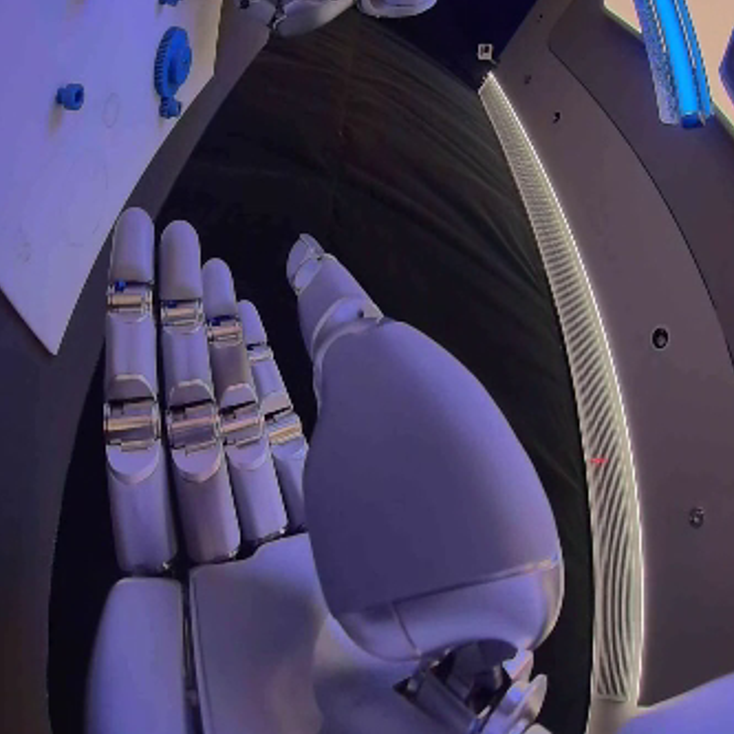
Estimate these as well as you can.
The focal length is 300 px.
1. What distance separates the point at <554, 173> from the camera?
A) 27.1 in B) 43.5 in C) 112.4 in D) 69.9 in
D)
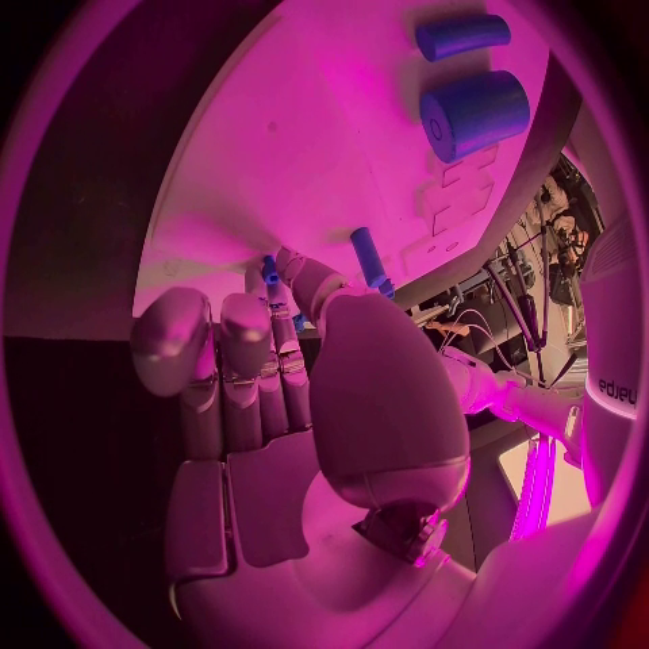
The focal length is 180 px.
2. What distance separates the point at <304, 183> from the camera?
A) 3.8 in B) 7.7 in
A)
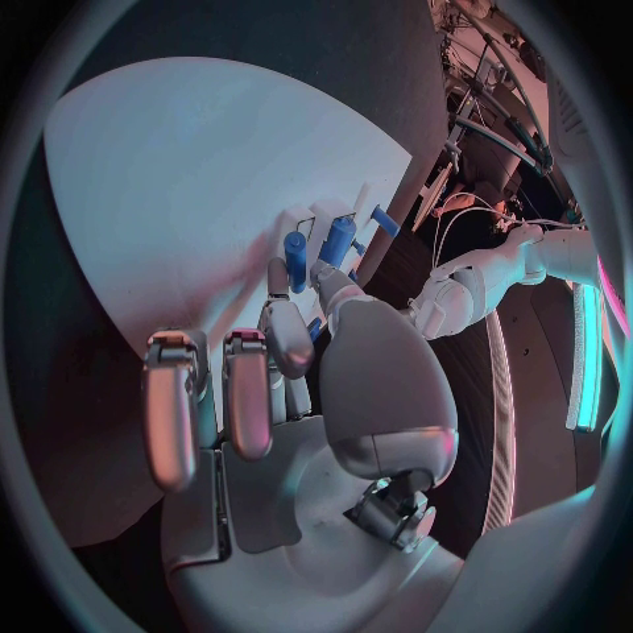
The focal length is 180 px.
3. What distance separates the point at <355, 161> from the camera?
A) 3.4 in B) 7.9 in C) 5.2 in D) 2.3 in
C)
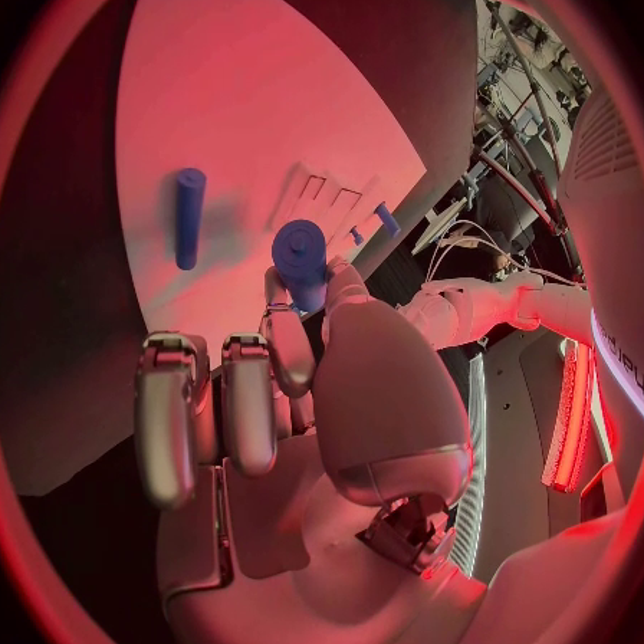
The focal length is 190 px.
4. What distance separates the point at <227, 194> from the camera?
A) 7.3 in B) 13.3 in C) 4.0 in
C)
